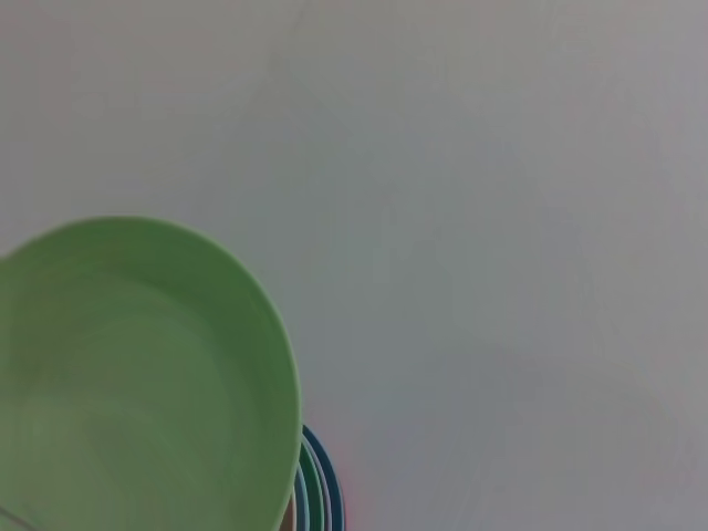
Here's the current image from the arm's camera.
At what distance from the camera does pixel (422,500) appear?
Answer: 0.522 meters
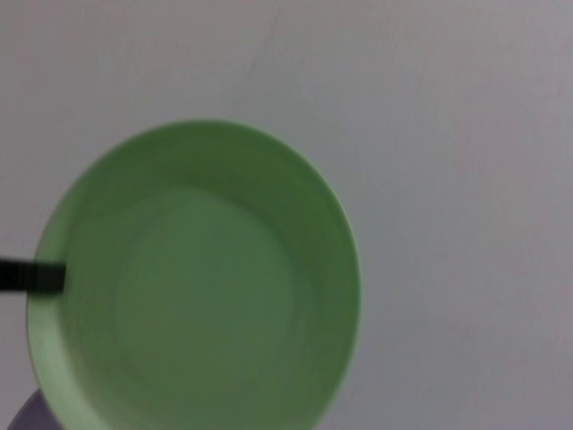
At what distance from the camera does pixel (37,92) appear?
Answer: 0.687 meters
